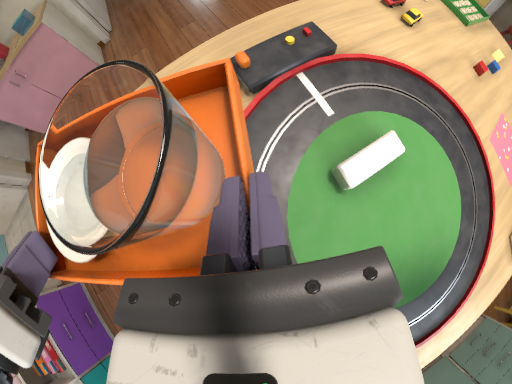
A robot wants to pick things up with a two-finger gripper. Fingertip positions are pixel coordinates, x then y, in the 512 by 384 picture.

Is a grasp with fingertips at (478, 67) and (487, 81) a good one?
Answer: No

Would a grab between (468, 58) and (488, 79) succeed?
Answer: Yes

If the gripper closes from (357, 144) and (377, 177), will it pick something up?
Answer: Yes

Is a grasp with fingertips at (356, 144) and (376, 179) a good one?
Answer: Yes

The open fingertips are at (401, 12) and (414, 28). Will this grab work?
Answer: Yes

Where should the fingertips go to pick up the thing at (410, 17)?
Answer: [[398, 10], [421, 27]]

